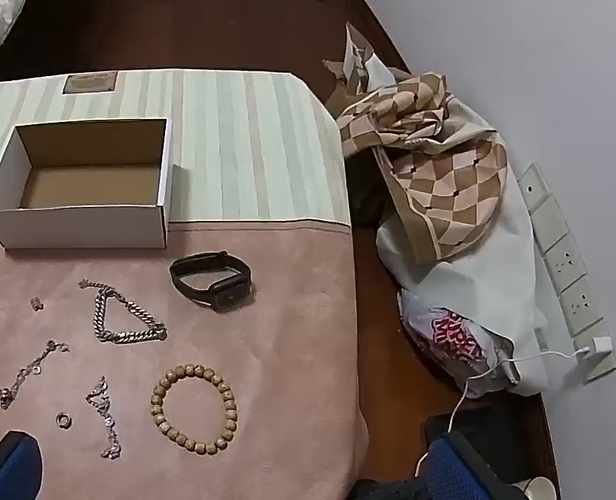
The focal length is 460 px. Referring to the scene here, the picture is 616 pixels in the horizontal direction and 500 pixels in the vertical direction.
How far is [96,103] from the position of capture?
55.2 centimetres

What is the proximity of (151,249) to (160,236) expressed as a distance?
1.02 inches

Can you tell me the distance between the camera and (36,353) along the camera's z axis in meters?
0.37

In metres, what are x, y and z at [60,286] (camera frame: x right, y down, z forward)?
(-0.243, 0.032, 0.407)

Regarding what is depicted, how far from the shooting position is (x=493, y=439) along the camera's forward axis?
0.85 m

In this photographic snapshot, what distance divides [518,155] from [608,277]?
358mm

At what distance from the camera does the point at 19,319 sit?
37.8cm

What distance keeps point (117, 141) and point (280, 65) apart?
107.6 centimetres

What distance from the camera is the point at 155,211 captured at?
0.40 meters

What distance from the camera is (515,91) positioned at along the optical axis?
93.1cm

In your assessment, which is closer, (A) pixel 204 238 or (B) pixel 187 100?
(A) pixel 204 238

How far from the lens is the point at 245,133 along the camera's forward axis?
22.18 inches

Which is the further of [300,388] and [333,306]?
[333,306]

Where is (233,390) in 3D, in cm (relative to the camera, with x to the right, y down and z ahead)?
(-6.5, 12.5, 39.1)

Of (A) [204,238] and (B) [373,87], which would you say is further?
(B) [373,87]

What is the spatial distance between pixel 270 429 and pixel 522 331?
0.58 m

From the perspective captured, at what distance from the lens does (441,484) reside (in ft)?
0.33

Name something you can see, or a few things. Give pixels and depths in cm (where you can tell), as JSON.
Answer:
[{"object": "power strip", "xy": [565, 261], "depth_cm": 81.9}, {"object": "thick silver chain", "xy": [126, 313]}, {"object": "black wristband", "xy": [212, 282], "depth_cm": 44.4}, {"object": "wooden bead bracelet", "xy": [195, 410]}, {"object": "empty white cardboard box", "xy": [82, 228], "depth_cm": 40.4}]
